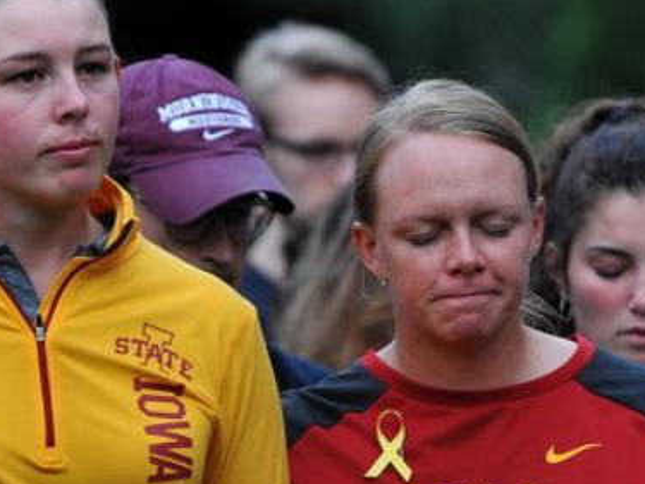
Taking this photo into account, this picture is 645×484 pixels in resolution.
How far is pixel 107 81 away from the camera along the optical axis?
954cm

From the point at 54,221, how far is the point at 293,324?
4703 mm

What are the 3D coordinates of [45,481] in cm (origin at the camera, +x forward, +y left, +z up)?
(899, 49, -42)

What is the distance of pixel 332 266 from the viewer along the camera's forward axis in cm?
1410

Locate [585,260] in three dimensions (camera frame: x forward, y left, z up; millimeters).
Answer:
(11914, -611, -44)

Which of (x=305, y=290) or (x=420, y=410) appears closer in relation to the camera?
(x=420, y=410)

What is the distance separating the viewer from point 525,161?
976 centimetres

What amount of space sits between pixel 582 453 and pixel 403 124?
75 cm

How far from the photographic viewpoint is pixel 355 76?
18.6 metres

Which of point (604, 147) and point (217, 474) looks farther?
point (604, 147)

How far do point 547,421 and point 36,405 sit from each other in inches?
41.3

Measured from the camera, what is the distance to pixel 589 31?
2844 cm

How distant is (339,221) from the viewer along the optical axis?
1435cm

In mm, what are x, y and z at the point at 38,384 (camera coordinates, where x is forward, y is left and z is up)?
(9131, 505, -254)

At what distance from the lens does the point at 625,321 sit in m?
11.7

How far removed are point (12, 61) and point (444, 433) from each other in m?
1.06

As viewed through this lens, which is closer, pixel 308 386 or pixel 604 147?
pixel 308 386

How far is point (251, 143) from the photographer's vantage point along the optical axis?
1159cm

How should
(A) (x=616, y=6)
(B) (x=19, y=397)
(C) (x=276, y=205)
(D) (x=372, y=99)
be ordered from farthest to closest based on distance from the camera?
1. (A) (x=616, y=6)
2. (D) (x=372, y=99)
3. (C) (x=276, y=205)
4. (B) (x=19, y=397)

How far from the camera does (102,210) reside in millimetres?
9962

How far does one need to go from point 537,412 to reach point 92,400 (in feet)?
3.03

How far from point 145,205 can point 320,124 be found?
7140 millimetres

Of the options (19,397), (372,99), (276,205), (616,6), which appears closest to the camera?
(19,397)
